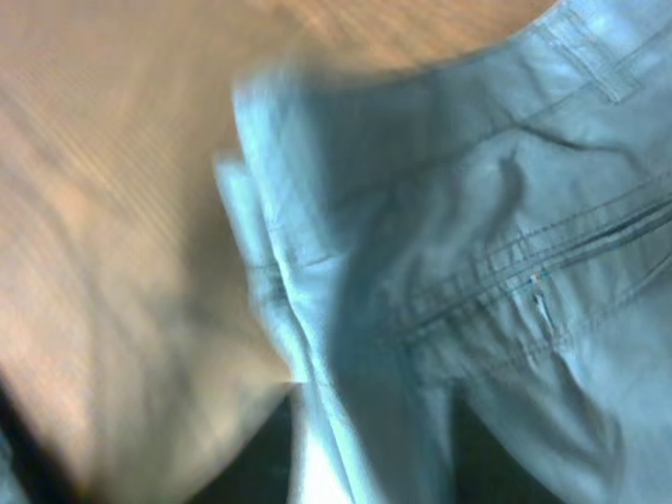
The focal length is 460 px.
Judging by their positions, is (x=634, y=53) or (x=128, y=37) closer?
(x=634, y=53)

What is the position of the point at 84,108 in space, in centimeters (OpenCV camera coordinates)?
(-21.2, -12.2, 39.8)

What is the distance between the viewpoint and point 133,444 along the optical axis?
0.335 m

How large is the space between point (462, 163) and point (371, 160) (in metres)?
0.053

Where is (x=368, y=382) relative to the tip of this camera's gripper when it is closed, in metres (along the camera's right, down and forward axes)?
(0.012, 0.038, 0.156)

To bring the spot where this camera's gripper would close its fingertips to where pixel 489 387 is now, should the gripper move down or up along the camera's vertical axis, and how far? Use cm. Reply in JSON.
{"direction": "down", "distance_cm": 3.3}

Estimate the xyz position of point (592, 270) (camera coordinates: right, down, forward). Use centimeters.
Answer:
(12.1, 0.9, 20.5)

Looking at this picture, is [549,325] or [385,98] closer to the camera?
[549,325]

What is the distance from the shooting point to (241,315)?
0.296 meters

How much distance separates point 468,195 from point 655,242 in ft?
0.292

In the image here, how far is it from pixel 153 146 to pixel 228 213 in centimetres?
9.5

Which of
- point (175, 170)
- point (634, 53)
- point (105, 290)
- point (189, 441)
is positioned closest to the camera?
point (634, 53)

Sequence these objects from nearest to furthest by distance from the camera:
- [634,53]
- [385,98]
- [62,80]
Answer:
1. [634,53]
2. [385,98]
3. [62,80]

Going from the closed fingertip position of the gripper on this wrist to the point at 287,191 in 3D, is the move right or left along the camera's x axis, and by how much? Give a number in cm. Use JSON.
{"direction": "left", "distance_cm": 3.6}

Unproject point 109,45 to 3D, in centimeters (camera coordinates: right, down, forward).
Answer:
(-18.7, -17.2, 38.8)

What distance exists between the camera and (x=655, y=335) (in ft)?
0.622

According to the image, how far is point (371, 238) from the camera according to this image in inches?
10.25

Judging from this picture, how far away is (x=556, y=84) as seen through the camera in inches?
8.38

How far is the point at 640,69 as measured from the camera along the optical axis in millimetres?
195

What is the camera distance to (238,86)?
1.029 ft

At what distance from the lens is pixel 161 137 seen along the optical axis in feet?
1.138

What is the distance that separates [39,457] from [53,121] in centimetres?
28.6

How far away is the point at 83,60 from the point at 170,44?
10.7cm

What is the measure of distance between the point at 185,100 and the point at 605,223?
28.8 cm

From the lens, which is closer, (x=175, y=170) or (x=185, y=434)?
(x=185, y=434)

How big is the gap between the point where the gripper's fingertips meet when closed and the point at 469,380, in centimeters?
15.1

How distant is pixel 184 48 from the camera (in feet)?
1.128
